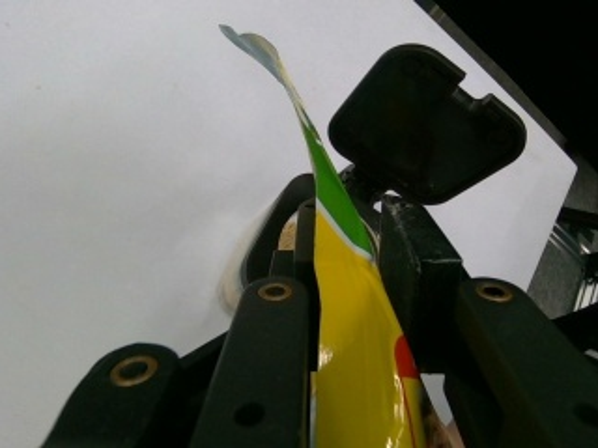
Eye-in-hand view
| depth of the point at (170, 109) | 11.1 inches |
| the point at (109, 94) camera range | 10.6 inches |
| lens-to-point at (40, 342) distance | 8.7 inches |
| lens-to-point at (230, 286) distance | 10.3 inches |
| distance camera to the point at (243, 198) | 11.1 inches |
